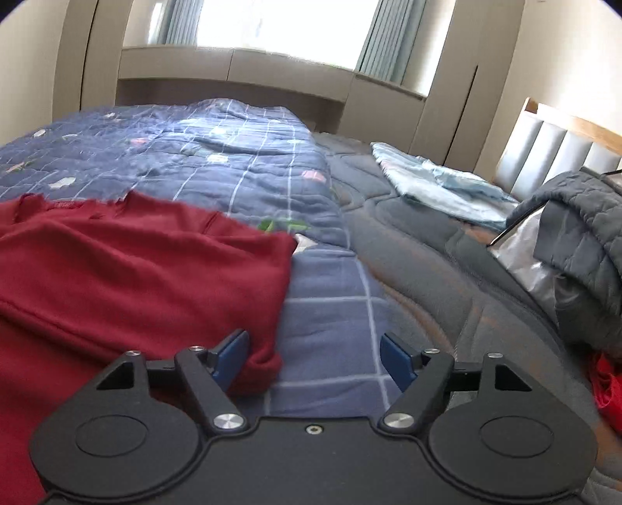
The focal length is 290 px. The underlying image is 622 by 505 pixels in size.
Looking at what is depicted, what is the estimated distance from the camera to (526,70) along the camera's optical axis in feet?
3.764

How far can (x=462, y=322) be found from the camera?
304 millimetres

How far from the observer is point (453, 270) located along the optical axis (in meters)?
0.402

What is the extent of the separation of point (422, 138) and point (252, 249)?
5.737 ft

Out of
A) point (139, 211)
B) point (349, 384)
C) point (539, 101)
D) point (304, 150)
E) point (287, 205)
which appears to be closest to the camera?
point (349, 384)

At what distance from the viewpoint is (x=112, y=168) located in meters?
0.351

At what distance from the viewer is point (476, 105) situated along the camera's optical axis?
4.834 feet

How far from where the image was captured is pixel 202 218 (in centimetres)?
26.4

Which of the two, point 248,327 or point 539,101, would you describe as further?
point 539,101

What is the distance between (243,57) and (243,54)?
0.062ft

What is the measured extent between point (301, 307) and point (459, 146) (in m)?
1.931

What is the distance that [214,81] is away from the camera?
1402 millimetres

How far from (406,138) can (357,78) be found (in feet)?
1.582

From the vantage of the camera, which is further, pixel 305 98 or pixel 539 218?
pixel 305 98

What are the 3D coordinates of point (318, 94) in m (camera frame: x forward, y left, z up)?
(1.421, -0.015, 0.961)

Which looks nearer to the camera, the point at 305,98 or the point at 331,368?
the point at 331,368

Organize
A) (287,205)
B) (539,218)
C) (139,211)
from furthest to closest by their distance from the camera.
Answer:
(539,218), (287,205), (139,211)

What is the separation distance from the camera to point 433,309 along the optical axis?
0.311 metres

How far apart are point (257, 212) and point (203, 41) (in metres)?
2.084

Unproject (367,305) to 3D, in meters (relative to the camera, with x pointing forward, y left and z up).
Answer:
(0.220, -0.040, -0.030)

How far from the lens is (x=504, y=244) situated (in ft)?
1.559

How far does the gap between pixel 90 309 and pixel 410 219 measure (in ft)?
1.688

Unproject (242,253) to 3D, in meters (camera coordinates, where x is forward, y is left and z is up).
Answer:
(0.226, 0.058, 0.010)
